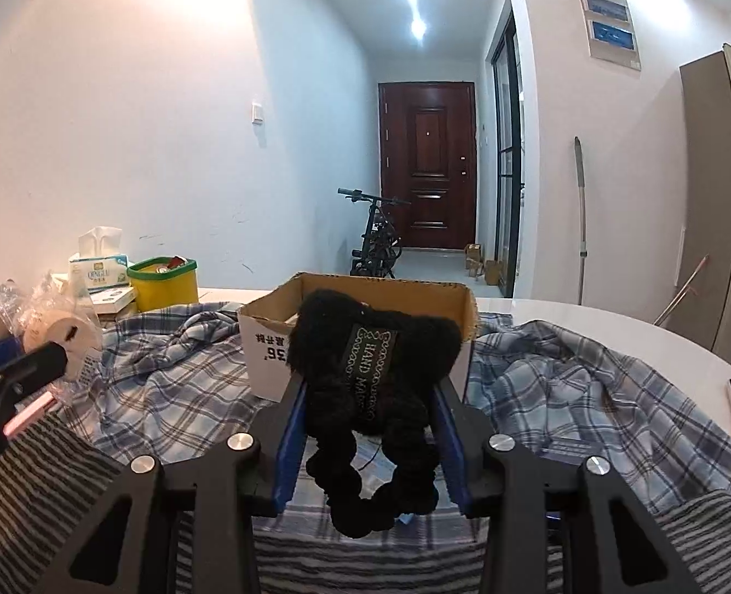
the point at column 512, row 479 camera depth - 6.1 cm
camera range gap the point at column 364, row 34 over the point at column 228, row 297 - 195.9 cm
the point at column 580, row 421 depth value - 24.9 cm
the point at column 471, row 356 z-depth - 24.1 cm
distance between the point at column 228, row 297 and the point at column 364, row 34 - 327.0 cm
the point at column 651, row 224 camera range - 123.4 cm
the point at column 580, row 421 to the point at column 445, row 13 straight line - 313.2 cm
